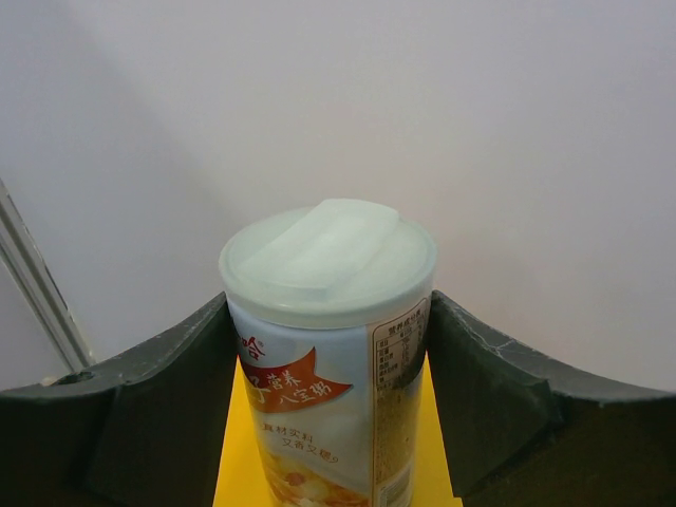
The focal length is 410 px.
Along the camera's viewing axis, point column 280, row 146 is 31 centimetres out.
Point column 483, row 394 appears at a camera distance of 9 centimetres.
Given point column 118, row 418 and point column 209, row 348, the farther one from the lens is point column 209, row 348.
The camera depth at point column 395, row 453 is 13 centimetres.
